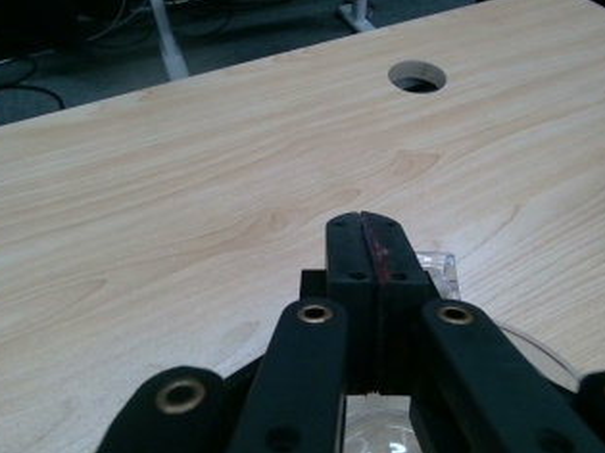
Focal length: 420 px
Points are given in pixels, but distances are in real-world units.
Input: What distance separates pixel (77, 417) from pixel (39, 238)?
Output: About 11.7 centimetres, straight-line.
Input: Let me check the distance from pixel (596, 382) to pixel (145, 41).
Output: The distance is about 182.6 centimetres.
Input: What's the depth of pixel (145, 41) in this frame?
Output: Pixel (145, 41) sits about 160.4 centimetres away.
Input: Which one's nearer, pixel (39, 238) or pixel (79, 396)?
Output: Pixel (79, 396).
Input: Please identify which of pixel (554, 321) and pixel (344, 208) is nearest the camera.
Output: Pixel (554, 321) is closest.
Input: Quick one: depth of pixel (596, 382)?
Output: About 5.6 centimetres from the camera.
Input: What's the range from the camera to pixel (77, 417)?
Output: About 19.6 centimetres from the camera.
